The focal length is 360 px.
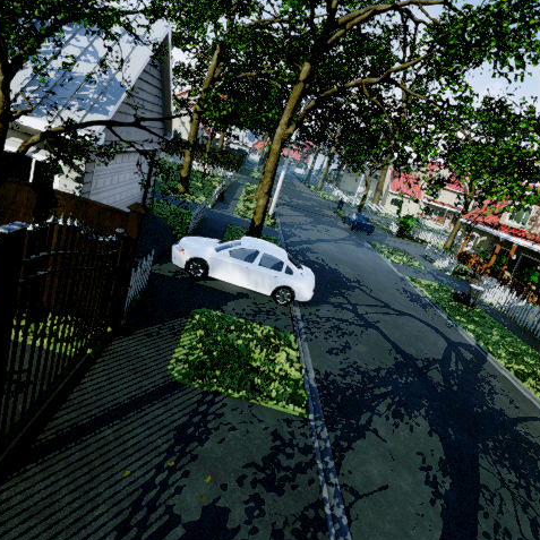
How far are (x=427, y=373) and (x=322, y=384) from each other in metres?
3.64

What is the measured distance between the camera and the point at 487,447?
775 cm

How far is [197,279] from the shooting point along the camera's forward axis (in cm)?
1104

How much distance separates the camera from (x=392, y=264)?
21802mm

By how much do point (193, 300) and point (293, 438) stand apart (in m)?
4.57

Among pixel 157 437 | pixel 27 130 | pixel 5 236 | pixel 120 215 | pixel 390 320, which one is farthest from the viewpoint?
pixel 390 320

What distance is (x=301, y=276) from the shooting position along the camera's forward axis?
36.6 ft

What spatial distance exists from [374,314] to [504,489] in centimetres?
668

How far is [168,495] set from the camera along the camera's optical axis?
188 inches

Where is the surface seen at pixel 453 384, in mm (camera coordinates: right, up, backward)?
(4867, -2986, -9872)

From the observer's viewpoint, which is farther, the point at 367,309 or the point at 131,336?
the point at 367,309

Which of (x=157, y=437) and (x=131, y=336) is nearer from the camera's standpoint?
(x=157, y=437)

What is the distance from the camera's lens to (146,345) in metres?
7.34

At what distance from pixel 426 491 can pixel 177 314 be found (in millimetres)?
5978

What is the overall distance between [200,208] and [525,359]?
13.9 metres

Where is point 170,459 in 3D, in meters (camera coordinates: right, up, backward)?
(-1.36, -2.55, -5.24)

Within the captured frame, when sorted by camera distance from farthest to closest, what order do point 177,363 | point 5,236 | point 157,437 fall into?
point 177,363 > point 157,437 > point 5,236

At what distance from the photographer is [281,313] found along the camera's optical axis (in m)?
10.8

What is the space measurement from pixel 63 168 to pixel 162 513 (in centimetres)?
716

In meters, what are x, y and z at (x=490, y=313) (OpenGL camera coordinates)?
(10.50, -1.98, -17.36)

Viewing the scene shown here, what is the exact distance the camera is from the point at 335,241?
23.1 m

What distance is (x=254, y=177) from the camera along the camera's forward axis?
48013 mm
